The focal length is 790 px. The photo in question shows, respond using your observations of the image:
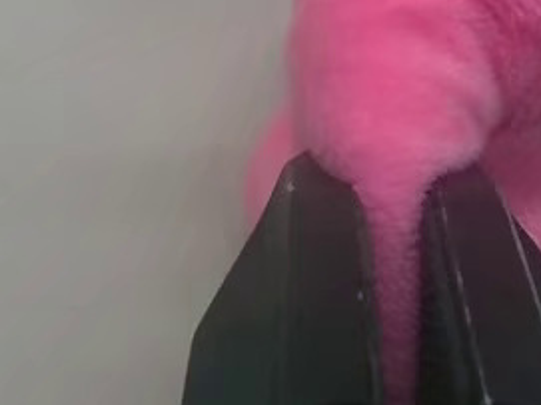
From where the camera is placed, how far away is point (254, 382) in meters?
0.062

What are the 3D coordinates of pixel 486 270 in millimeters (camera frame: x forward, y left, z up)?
(66, -18, -6)

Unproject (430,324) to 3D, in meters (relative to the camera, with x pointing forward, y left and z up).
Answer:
(0.068, -0.014, -0.010)

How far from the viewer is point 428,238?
7.0 centimetres

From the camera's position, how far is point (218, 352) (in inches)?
2.55

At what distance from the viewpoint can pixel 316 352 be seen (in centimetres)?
6.2

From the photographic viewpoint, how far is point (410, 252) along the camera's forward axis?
7.2 cm

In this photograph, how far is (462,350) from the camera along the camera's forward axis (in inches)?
2.43

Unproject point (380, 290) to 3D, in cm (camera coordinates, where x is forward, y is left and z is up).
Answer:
(7.3, -1.0, -0.8)

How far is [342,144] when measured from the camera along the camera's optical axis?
0.076 meters

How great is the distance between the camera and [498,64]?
80 millimetres

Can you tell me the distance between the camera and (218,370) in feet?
0.210
